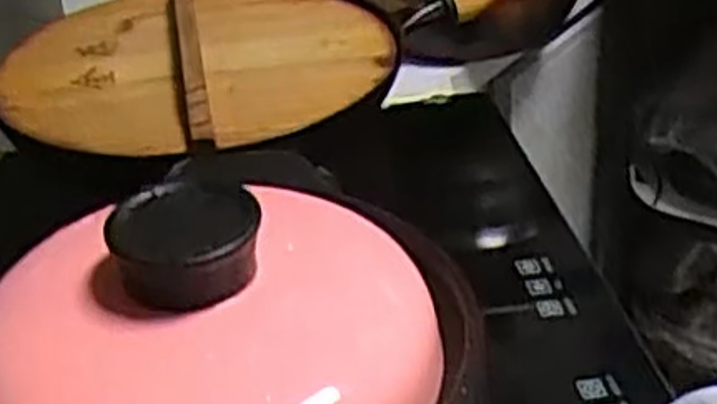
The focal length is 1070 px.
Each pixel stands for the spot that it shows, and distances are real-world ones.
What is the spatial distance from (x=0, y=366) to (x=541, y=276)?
0.51 meters

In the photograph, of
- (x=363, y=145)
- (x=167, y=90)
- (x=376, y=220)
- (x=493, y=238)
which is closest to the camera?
(x=376, y=220)

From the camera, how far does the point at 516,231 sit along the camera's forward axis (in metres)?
1.22

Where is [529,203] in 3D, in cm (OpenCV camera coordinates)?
(18.6, 0.1, 120.1)

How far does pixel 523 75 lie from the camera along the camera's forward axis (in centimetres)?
125.0

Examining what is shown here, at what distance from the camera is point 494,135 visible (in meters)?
1.12

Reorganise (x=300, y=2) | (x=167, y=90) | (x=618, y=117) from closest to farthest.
(x=167, y=90) < (x=300, y=2) < (x=618, y=117)

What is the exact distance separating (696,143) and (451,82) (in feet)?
1.36

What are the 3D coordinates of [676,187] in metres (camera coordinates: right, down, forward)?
(0.399, -0.020, 1.404)

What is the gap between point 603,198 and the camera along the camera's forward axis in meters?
1.64

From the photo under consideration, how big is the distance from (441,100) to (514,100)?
22.2 cm

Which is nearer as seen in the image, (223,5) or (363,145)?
(223,5)

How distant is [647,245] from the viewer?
67.91 inches

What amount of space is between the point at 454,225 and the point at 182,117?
53.7 cm

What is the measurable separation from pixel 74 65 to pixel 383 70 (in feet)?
0.81

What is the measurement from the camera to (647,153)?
4.608 feet

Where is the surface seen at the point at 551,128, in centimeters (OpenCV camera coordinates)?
(24.7, -9.5, 141.1)

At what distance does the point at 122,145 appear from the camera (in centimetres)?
70.3

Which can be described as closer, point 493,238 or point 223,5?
point 223,5

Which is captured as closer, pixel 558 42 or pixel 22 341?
pixel 22 341

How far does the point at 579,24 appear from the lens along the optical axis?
1267 mm

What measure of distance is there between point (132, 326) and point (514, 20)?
755 mm

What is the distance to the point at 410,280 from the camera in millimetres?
442
